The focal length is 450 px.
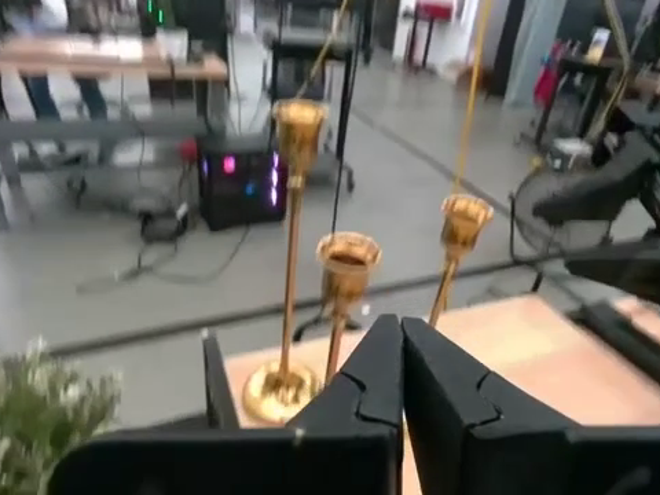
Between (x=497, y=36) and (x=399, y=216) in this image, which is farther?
(x=497, y=36)

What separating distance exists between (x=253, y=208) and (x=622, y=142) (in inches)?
94.12

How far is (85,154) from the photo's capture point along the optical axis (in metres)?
2.605

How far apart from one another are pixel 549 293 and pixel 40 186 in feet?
10.024

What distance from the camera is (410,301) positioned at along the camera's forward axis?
214.3 centimetres

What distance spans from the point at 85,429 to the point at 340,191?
9.512ft

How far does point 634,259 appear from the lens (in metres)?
0.238

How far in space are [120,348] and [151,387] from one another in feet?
0.839

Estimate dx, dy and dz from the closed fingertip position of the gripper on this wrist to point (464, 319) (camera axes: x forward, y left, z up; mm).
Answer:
(383, -134, -61)

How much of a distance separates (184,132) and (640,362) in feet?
7.659

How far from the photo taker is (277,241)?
250.8 cm

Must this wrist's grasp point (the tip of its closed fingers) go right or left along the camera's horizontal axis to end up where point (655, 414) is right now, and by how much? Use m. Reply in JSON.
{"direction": "right", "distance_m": 0.289}

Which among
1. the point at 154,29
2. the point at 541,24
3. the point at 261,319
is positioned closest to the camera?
the point at 261,319

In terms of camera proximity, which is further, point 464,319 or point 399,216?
point 399,216

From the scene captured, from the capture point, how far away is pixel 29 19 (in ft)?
7.986

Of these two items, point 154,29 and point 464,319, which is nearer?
point 464,319

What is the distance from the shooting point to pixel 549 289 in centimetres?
236.2

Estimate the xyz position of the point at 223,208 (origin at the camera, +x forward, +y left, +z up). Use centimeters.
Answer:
(250.8, 58.8, 21.7)

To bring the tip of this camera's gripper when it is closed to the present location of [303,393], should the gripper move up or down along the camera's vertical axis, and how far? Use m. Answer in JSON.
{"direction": "down", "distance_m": 0.104}

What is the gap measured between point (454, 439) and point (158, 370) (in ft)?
5.803

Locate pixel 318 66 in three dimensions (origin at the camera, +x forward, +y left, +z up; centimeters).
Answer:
(262.4, 6.6, 106.1)

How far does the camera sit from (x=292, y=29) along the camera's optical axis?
2641 millimetres

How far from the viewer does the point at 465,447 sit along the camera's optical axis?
0.059m

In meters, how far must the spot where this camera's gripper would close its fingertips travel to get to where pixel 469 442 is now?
0.051

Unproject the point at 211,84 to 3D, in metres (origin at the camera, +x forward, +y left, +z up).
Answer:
(2.488, 0.652, 0.896)

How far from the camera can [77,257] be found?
2.224m

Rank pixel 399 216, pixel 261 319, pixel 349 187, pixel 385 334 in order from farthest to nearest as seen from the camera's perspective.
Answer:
pixel 349 187
pixel 399 216
pixel 261 319
pixel 385 334
